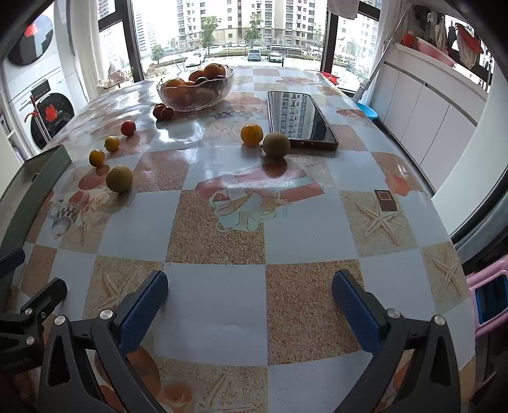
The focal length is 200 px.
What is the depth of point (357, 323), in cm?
7.2
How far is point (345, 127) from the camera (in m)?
0.22
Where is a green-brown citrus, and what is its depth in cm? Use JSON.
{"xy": [119, 179], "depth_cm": 14.5}
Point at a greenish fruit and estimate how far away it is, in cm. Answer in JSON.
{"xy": [276, 145], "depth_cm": 16.6}
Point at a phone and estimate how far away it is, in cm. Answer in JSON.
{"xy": [300, 119], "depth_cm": 21.7}
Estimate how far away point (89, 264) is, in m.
0.12
